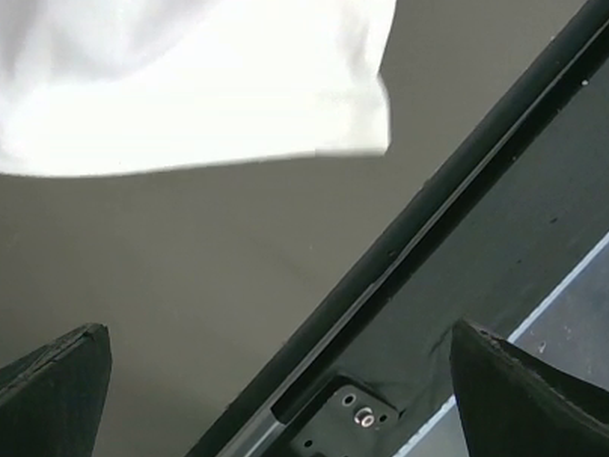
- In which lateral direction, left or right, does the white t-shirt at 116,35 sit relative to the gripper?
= left
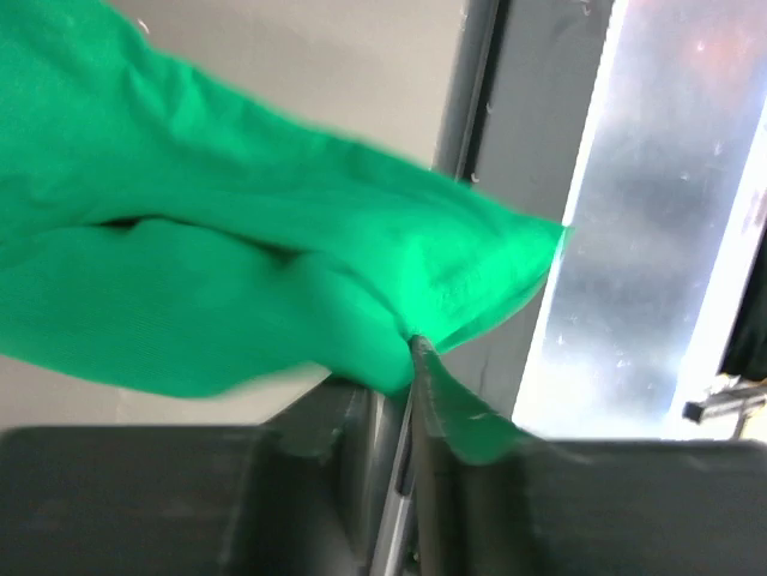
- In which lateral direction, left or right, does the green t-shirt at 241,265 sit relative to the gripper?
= left
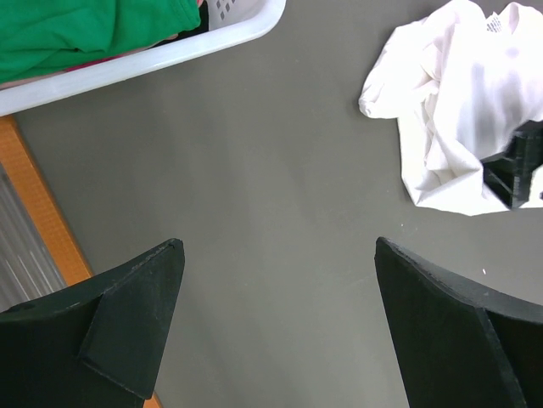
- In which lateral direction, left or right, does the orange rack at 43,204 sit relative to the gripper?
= left
